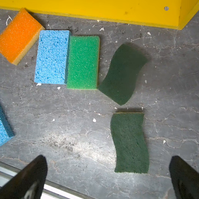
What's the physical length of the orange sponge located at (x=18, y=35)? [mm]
~113mm

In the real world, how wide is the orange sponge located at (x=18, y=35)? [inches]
~3.0in

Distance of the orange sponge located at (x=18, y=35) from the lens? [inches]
~12.4in

